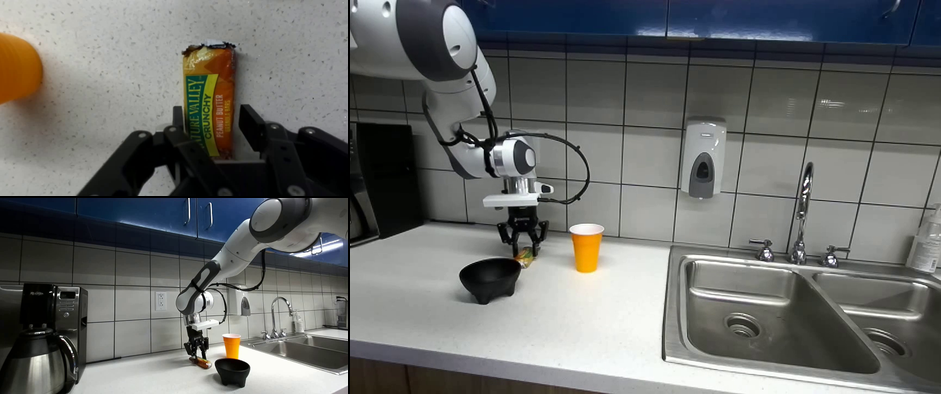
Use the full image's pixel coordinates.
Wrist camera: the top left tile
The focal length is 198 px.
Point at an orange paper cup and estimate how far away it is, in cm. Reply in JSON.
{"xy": [17, 68], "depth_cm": 15.8}
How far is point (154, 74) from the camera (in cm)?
17.8
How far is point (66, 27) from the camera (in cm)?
17.7
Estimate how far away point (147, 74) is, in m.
0.179
